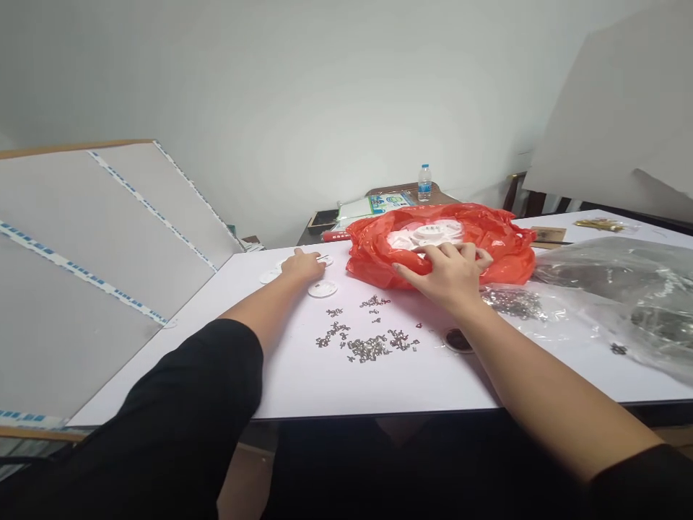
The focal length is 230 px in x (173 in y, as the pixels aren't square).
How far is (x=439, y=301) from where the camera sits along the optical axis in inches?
12.37

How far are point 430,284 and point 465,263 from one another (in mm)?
59

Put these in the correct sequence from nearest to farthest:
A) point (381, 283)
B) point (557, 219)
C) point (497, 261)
point (497, 261), point (381, 283), point (557, 219)

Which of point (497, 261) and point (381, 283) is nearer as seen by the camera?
point (497, 261)

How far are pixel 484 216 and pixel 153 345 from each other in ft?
2.777

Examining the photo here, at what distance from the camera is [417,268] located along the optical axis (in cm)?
34.7

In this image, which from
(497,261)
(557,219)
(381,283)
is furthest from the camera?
(557,219)

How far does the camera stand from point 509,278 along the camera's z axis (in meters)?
0.412

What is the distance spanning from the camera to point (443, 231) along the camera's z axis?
0.540m

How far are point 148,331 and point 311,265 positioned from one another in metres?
0.399

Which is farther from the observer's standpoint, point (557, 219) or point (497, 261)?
point (557, 219)

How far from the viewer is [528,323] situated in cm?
36.0

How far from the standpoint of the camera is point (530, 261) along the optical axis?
424 mm

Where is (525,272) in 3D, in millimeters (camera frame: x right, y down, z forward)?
(334, 32, 420)

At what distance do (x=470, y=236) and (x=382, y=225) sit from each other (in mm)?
183

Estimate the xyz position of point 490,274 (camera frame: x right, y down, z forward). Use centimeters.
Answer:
(25.7, 3.4, 40.4)

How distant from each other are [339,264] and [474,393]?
43.8 cm

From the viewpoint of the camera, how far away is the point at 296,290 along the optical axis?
0.444m

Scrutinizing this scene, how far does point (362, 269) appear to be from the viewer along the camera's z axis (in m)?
0.529

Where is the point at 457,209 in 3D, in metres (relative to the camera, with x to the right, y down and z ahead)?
(0.314, -0.191, 0.637)

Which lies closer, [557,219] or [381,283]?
[381,283]

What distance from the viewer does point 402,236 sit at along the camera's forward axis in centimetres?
58.7

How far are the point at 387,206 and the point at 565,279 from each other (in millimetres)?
852
